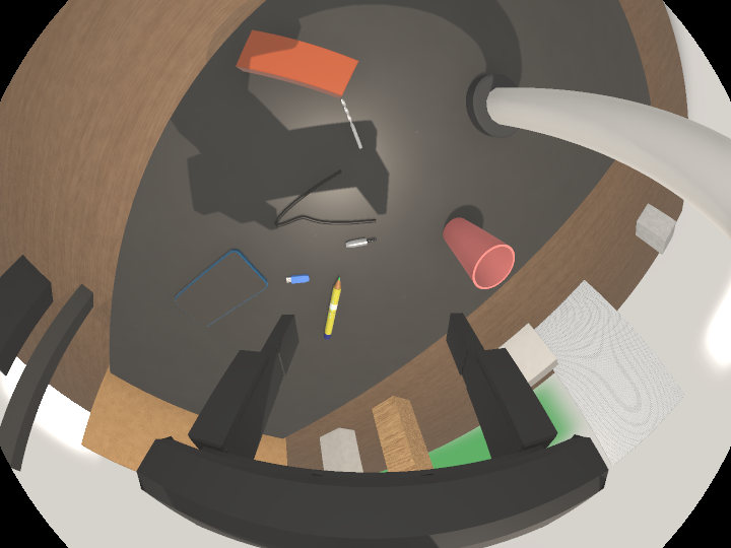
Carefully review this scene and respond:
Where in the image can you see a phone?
(221,288)

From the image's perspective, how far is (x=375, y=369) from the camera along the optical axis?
52.6 cm

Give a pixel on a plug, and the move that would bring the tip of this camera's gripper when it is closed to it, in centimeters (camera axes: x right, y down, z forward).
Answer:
(358, 243), offset (-1.4, -7.9, 15.9)

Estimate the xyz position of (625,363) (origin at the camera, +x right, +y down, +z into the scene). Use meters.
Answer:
(2.029, 0.700, 1.106)

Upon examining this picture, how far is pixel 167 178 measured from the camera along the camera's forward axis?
228 mm

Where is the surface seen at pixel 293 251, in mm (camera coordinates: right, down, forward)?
(-96, -31, 327)

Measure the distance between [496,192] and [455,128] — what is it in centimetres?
12.4

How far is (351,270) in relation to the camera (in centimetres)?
36.4

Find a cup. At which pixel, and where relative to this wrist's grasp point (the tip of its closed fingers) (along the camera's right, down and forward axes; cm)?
[474,249], offset (12.5, -6.8, 10.8)

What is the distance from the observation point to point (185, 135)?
20.8 centimetres

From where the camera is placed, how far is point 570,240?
54.09 inches

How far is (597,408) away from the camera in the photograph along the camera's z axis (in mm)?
1134

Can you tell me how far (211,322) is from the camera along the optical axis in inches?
14.00

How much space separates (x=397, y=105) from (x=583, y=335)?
7.639ft

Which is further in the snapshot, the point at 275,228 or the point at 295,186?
the point at 275,228

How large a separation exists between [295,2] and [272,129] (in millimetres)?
160

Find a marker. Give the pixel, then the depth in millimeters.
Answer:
(332,310), 385 millimeters

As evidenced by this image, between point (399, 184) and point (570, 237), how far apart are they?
69.69 inches

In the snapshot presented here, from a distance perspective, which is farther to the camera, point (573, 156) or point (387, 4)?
point (573, 156)

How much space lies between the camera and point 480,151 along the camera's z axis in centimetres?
29.3

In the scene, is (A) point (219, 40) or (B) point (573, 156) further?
(A) point (219, 40)

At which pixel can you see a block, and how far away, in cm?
(296,63), 17.5 cm
